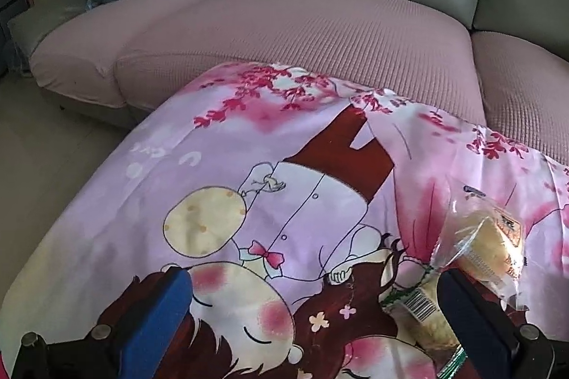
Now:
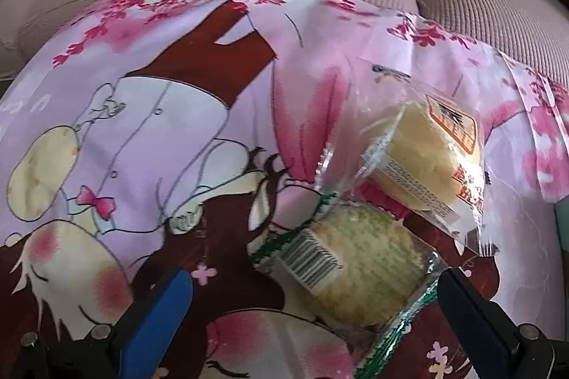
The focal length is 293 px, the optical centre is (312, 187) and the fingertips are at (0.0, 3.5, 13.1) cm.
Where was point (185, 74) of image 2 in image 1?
[331, 170]
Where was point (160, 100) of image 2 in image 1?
[316, 187]
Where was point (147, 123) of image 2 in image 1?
[307, 203]
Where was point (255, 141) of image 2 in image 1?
[385, 228]
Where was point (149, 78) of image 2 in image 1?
[305, 168]
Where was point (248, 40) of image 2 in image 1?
[372, 147]
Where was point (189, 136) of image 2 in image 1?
[341, 219]
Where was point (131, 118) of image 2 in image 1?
[293, 196]
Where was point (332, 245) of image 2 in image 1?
[433, 297]
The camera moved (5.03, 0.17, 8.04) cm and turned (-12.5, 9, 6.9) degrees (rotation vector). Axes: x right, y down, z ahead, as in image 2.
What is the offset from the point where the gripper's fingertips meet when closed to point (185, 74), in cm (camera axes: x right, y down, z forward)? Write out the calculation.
Match in image 1: (331, 170)
Lens distortion: too large to triangulate
Depth: about 15.6 cm
Right of the camera: about -7.7 cm
Down from the camera: about -6.8 cm
Offset = (right, down, depth) - fingertips = (-7.7, -6.8, 15.6) - (0.0, 3.5, 13.1) = (-7.7, -10.3, 2.5) cm
Between the fingers? no
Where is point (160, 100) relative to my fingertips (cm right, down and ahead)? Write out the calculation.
Match in image 1: (316, 187)
Lens distortion: too large to triangulate
Depth: about 14.6 cm
Right of the camera: about -8.7 cm
Down from the camera: about -5.0 cm
Offset = (right, down, depth) - fingertips = (-8.7, -5.0, 14.6) - (0.0, 3.5, 13.1) = (-8.7, -8.5, 1.5) cm
Between the fingers? no
